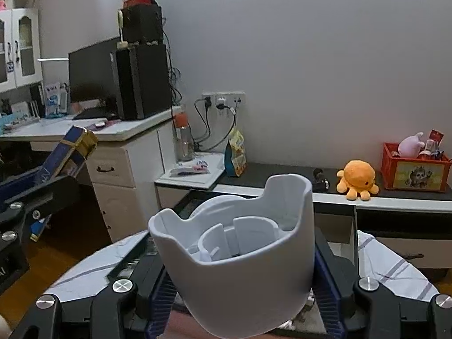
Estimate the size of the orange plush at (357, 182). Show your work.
Actual size ≈ 15.2 cm
Opposite edges: (357, 196), (358, 159)
Size in pixels = √((358 - 357)² + (196 - 159)²) = 37 px
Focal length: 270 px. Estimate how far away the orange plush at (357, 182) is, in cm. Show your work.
Distance from the camera = focal length · actual size / size in pixels = 270 · 15.2 / 37 = 110.9 cm
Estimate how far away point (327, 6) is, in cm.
107.9
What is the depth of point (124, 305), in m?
0.067
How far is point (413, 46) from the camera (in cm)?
101.8
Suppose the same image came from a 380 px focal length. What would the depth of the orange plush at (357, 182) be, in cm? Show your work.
Distance from the camera = focal length · actual size / size in pixels = 380 · 15.2 / 37 = 156.1 cm
